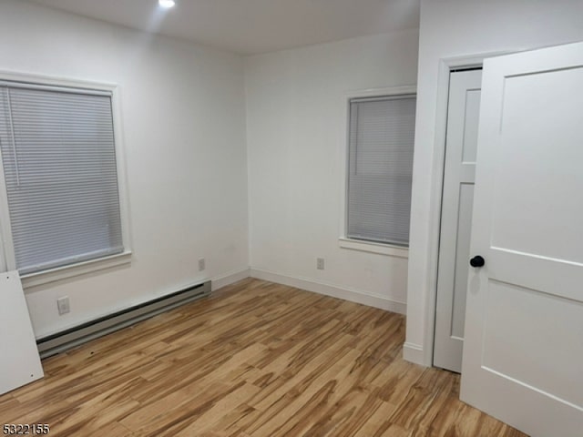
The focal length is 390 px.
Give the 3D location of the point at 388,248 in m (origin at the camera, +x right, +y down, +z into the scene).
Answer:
(0.95, 0.30, 3.80)

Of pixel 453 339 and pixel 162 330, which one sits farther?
pixel 162 330

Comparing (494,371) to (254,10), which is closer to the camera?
(494,371)

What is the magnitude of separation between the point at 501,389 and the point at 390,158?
85.4 inches

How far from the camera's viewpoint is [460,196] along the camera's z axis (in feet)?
8.55

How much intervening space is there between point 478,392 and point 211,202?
122 inches

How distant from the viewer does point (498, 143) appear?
2145 millimetres

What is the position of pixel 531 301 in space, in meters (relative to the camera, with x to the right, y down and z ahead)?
(1.30, 0.45, 2.10)

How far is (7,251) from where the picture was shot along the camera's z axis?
2.81 meters

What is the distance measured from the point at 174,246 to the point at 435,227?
2551 mm

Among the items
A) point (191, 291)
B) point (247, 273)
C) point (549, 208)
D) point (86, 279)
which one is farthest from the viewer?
point (247, 273)

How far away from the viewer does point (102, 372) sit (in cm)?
281

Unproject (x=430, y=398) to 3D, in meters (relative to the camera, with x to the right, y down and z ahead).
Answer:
(0.90, 1.16, 2.49)

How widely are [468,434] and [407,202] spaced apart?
2.04 metres

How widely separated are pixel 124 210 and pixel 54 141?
2.61ft

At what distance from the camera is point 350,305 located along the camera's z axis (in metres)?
4.02

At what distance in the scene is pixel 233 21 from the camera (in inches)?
127

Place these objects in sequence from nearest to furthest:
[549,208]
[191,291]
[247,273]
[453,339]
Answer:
[549,208], [453,339], [191,291], [247,273]

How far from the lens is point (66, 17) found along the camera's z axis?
2975 millimetres

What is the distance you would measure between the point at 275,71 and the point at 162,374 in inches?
129

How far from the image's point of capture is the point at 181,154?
3.95 metres

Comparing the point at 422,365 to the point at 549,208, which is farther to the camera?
the point at 422,365

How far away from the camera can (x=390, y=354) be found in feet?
9.96
